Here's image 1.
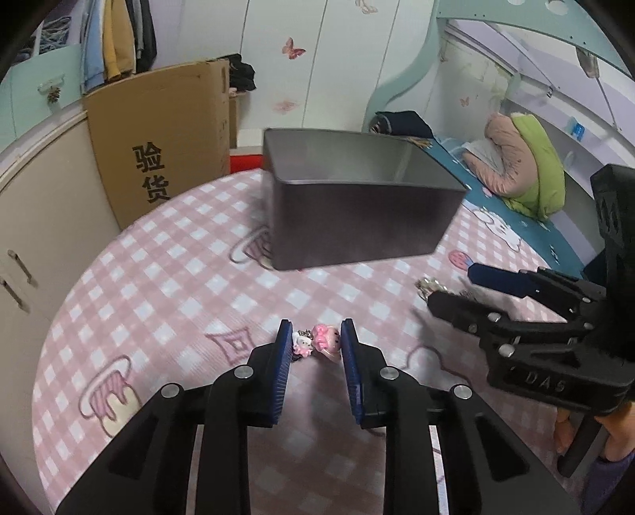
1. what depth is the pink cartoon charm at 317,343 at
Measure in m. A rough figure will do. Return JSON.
{"result_m": 0.13}
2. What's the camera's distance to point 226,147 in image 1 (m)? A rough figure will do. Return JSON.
{"result_m": 0.80}
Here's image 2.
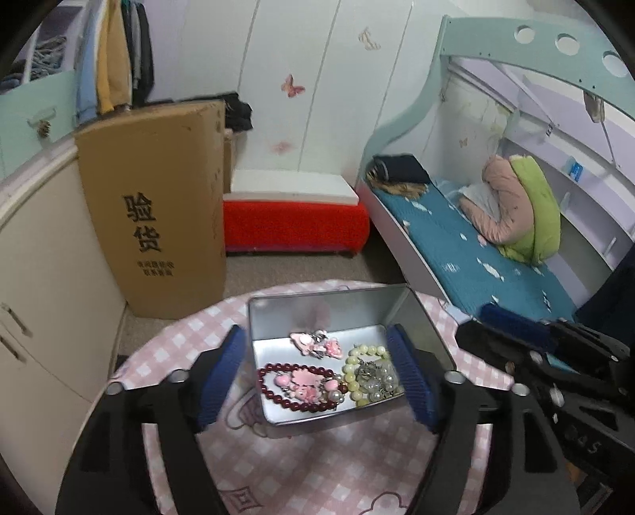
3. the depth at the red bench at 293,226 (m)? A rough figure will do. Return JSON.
{"result_m": 1.20}
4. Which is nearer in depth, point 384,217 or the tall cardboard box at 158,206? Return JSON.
{"result": "tall cardboard box at 158,206"}
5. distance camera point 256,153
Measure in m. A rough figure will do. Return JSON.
{"result_m": 1.25}
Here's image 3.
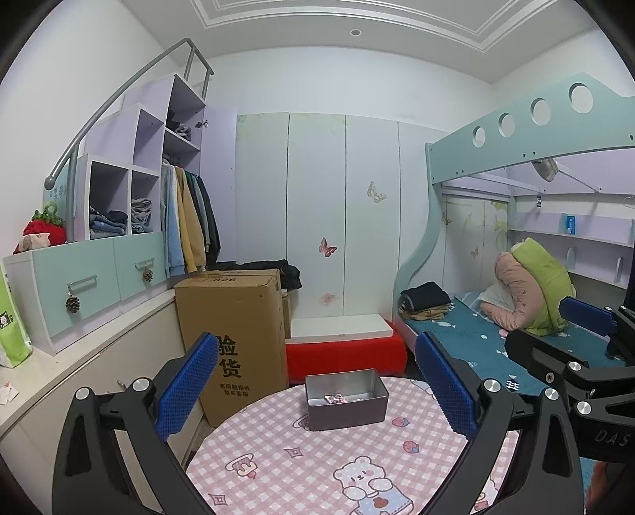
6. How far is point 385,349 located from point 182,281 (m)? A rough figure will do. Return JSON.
{"result_m": 1.21}
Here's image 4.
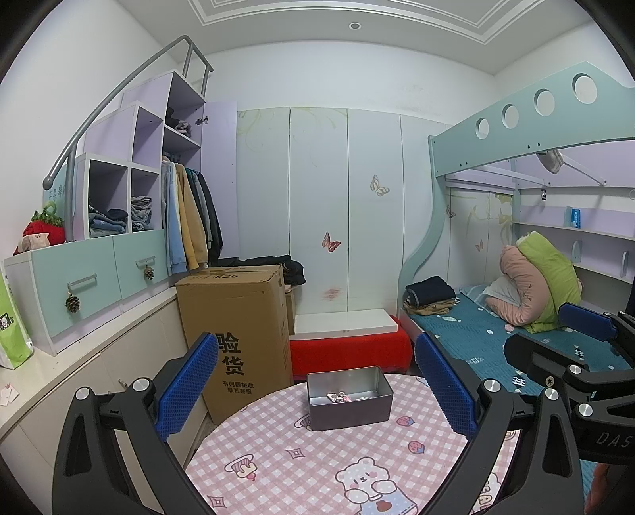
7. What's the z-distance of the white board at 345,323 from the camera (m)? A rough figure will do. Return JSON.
{"result_m": 1.53}
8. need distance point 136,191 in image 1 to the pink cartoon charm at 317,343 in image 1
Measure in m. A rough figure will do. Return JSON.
{"result_m": 0.86}
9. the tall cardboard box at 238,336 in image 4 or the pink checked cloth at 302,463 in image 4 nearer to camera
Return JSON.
{"result": "pink checked cloth"}
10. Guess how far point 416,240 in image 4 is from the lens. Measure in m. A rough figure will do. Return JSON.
{"result_m": 1.68}
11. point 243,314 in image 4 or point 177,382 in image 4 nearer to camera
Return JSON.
{"result": "point 177,382 in image 4"}
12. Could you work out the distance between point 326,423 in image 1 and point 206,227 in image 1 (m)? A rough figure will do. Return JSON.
{"result_m": 0.17}
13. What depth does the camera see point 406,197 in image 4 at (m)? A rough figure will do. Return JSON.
{"result_m": 1.62}
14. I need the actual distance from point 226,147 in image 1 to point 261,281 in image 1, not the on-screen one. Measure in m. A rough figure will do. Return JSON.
{"result_m": 0.85}
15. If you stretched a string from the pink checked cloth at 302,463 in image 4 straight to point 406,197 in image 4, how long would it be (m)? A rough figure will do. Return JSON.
{"result_m": 1.68}
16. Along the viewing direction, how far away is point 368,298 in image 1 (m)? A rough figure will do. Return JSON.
{"result_m": 0.16}
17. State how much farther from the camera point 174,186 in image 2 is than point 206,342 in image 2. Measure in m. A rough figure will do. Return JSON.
{"result_m": 0.37}
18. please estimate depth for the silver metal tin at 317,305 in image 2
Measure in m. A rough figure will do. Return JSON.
{"result_m": 0.20}
